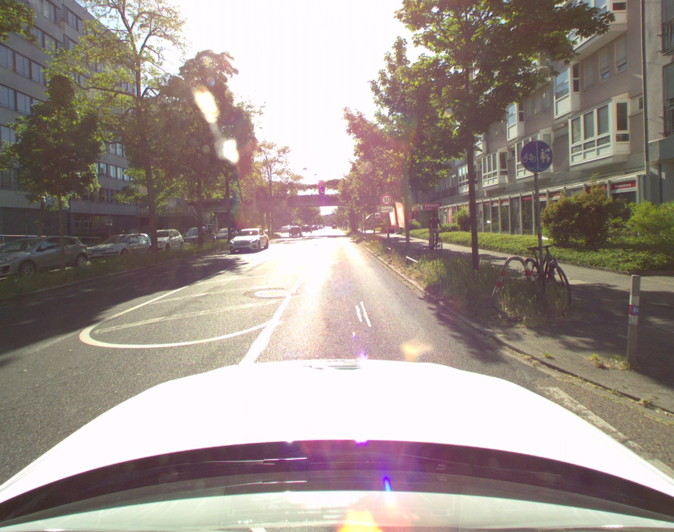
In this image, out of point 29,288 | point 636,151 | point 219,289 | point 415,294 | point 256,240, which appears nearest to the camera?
point 415,294

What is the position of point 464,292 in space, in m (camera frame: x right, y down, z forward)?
(2.33, 0.45, 6.65)

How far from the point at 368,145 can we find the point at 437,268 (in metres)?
5.86

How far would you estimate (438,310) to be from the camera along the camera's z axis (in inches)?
264

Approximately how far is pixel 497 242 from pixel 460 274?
31.1 ft

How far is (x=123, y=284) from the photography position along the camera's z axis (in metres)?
11.0

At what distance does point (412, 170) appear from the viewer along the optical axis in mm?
12527

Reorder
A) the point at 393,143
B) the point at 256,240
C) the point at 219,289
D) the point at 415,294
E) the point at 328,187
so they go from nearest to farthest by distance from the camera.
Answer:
the point at 415,294, the point at 219,289, the point at 393,143, the point at 256,240, the point at 328,187

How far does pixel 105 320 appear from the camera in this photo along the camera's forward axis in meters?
6.15

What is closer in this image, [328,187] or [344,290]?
[344,290]

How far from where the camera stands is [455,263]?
31.2 ft

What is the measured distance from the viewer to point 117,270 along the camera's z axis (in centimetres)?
1341

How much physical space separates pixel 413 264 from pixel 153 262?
11.9m

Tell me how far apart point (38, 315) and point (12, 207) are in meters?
35.6

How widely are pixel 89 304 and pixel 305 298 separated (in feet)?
15.8

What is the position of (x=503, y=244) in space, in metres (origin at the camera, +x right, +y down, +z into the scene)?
(7.06, -0.93, 15.18)

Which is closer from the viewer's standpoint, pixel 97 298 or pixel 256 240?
pixel 97 298

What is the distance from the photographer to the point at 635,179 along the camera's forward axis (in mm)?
12971

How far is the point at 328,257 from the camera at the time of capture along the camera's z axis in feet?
56.8

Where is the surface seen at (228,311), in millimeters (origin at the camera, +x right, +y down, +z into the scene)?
(-1976, 792, 6504)

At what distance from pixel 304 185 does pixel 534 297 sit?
147 feet

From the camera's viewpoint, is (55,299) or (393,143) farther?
(393,143)

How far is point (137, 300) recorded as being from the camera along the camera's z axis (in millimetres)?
7985
